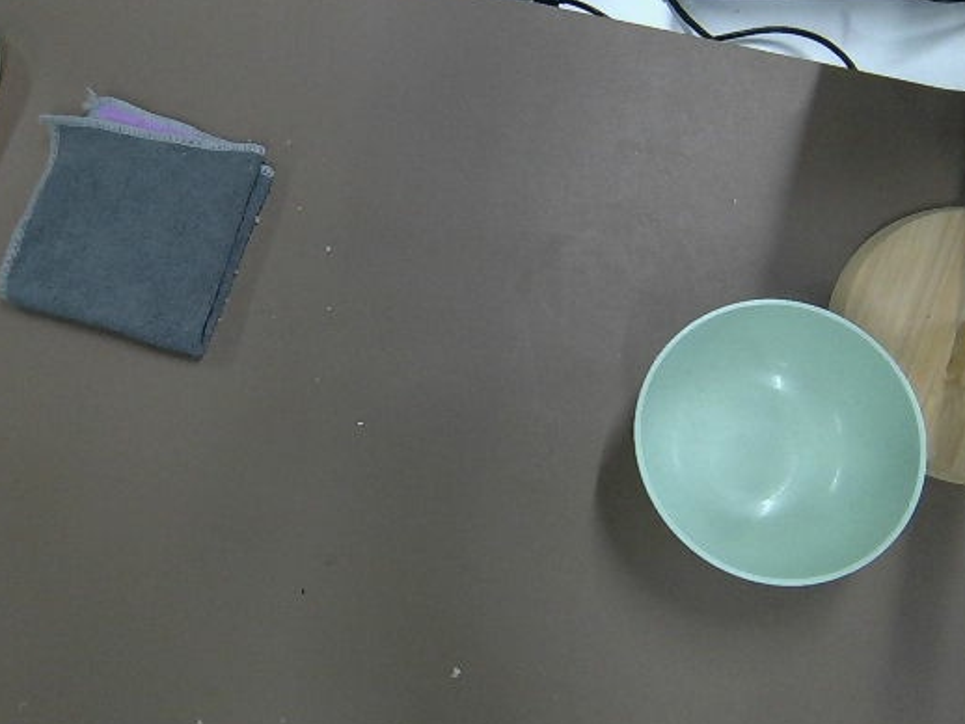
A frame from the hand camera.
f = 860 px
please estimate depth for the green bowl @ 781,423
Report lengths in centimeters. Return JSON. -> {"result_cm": 44.3}
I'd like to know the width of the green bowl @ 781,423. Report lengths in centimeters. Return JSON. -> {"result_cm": 13.3}
